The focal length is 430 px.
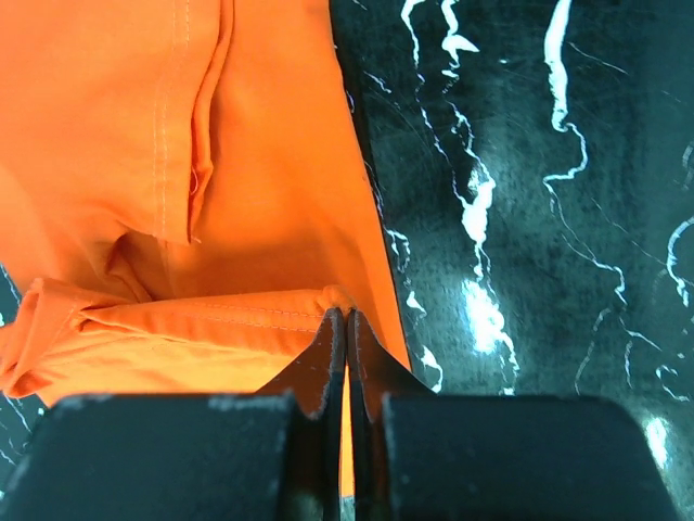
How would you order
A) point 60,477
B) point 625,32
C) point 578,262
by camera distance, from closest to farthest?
point 60,477, point 625,32, point 578,262

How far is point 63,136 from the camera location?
0.629 feet

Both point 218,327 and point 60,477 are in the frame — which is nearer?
point 60,477

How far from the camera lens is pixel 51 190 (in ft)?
0.66

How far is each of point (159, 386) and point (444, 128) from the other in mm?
192

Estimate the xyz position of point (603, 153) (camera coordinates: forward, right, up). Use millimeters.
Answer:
(172, 103, 46)

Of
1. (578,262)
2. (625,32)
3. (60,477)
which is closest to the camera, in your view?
(60,477)

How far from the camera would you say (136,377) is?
22.0cm

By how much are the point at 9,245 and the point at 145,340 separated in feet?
0.37

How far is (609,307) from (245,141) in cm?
18.3

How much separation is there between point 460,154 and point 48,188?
0.635 ft

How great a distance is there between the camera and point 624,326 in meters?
0.20

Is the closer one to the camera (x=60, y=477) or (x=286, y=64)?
(x=60, y=477)

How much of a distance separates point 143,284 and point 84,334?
4.1 centimetres

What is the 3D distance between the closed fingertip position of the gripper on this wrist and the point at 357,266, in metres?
0.06

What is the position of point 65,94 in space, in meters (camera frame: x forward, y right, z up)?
(0.188, -0.128, 0.076)

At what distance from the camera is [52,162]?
0.642 feet

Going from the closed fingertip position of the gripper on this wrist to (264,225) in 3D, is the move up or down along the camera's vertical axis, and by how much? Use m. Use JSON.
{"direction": "up", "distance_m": 0.038}

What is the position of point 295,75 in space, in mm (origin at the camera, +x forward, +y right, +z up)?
(176, -23, 79)

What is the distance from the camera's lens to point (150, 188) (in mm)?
188

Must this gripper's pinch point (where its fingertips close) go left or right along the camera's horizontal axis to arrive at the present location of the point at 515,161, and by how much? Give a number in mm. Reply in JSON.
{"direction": "right", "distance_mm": 71}

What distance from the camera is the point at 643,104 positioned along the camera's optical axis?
0.16 m

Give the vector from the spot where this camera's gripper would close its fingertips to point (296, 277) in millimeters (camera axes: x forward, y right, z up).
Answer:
(59, -25, 13)

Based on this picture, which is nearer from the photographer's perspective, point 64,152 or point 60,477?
point 60,477

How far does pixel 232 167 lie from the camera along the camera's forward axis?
0.19m

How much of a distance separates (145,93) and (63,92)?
44 millimetres

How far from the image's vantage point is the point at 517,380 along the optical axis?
8.59 inches
